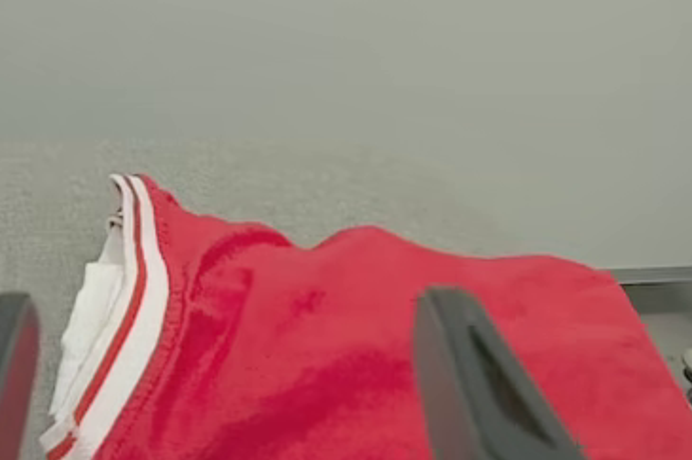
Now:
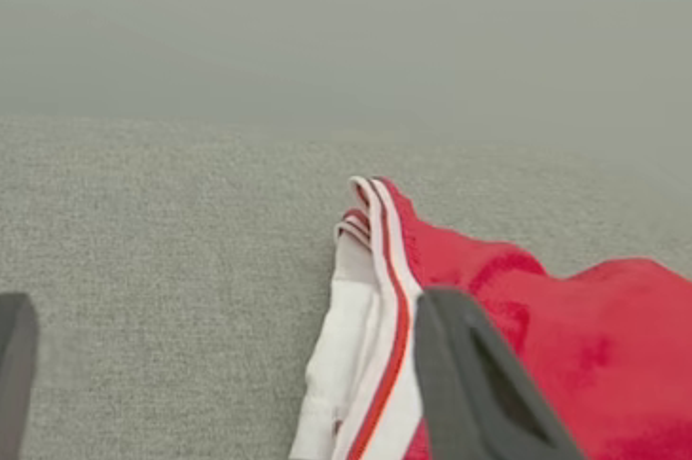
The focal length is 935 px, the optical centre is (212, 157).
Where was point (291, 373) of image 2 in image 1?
[57, 345]
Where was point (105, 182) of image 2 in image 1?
out of view
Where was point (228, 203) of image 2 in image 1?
[17, 208]
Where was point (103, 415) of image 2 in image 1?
out of view
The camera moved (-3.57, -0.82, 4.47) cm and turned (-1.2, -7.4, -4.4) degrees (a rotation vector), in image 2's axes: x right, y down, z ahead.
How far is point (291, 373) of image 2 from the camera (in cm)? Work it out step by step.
Match in image 1: (57, 345)
Lens distortion: small
Without the rotation = (57, 345) rotated by (1.2, 7.4, 4.4) degrees = (166, 315)
Disparity in x = 166 - 291 = -125 px
Pixels from centre = 166 - 212 = -46 px
Depth = (focal length * move right - pixels from centre * move ahead) / disparity = (935 * (-3.57) - (-46) * 4.47) / (-125) = (-3337.95 - (-205.62)) / (-125) = -3132.33 / (-125) = 25.1 cm
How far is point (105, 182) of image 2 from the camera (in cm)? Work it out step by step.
Match in image 1: out of view, so can't triangulate
Depth by eye ~ 34.5 cm
